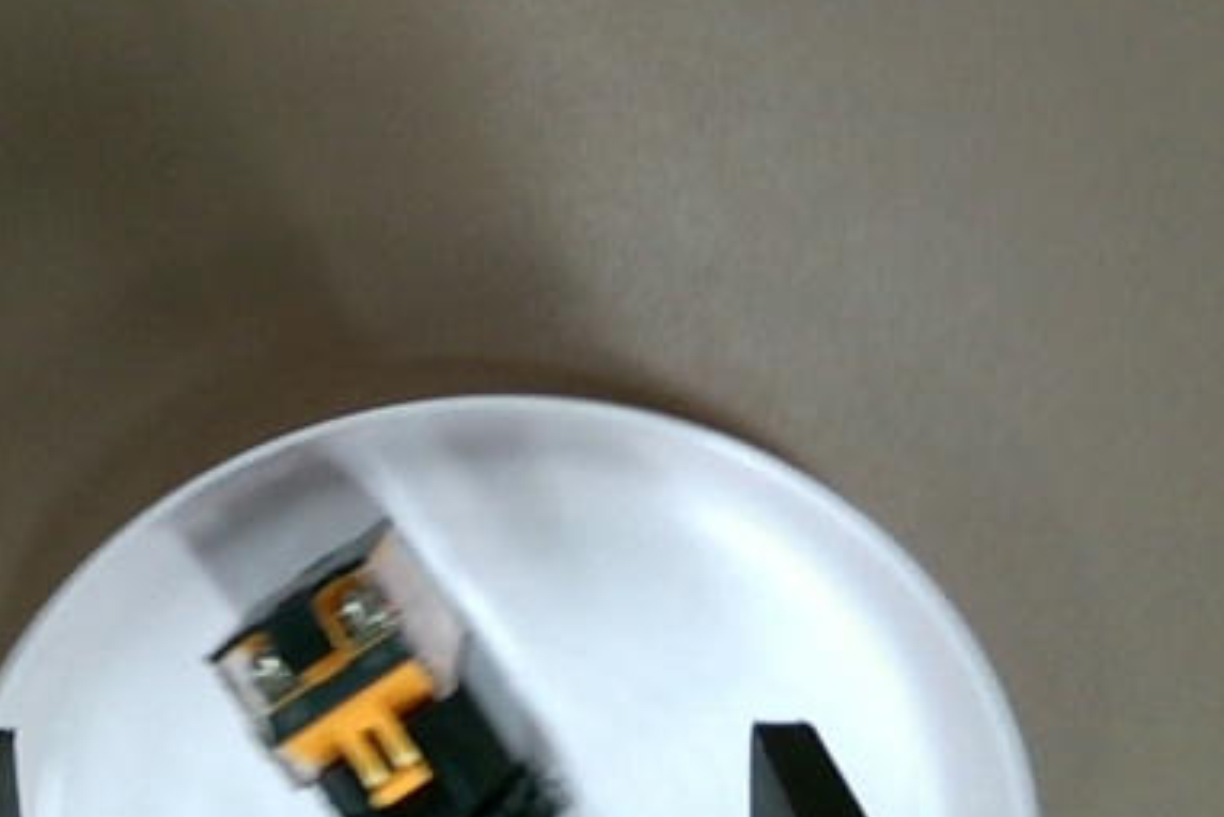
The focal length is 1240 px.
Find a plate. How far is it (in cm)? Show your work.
Location: (668, 587)
Endpoints: (14, 728), (1017, 728)
Apparent span = 1017 - 14 = 1003 px
Physical span ≈ 16.9 cm
Distance = focal length · physical span / apparent span = 1240 · 16.9 / 1003 = 20.9 cm
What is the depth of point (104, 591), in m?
0.203
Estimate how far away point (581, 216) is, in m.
0.209
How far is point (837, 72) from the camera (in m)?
0.206
